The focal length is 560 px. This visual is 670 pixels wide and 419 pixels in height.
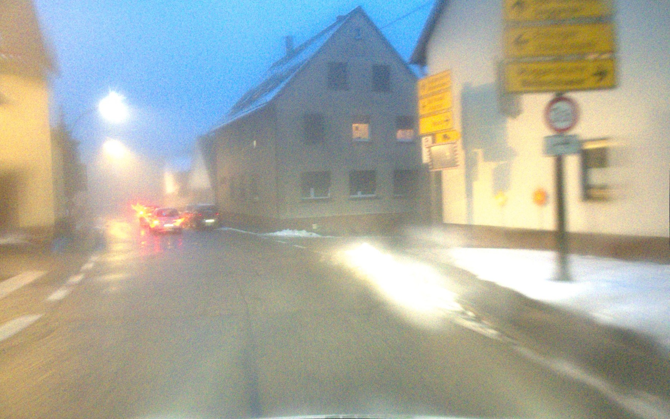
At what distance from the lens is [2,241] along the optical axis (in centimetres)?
1955

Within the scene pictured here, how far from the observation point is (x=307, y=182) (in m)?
30.8

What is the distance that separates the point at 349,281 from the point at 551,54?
5.64 meters

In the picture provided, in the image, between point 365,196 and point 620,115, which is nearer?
point 620,115

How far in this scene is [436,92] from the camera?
15786 millimetres

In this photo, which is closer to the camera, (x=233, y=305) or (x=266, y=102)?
(x=233, y=305)

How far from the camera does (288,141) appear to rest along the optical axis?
29.9m

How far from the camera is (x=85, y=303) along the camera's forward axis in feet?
30.4

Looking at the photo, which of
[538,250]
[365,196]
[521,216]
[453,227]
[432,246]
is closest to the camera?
[538,250]

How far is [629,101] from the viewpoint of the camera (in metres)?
11.9

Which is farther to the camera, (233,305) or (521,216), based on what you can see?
(521,216)

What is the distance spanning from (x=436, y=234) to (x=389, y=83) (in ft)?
57.3

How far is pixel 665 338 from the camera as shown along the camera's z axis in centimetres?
617

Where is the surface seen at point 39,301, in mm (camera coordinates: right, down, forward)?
(-5089, 1533, 9540)

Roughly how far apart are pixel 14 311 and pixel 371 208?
24.5m

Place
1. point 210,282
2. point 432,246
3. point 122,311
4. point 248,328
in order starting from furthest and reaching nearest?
point 432,246
point 210,282
point 122,311
point 248,328

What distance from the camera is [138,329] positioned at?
23.9ft

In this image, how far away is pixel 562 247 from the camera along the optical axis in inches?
536

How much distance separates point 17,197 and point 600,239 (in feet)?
61.2

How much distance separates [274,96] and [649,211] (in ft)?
70.0

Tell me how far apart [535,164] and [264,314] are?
9067 mm

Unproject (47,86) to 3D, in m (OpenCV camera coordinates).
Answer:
(-10.46, -4.09, 20.16)

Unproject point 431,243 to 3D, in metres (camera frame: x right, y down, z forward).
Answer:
(2.93, 1.13, 18.04)
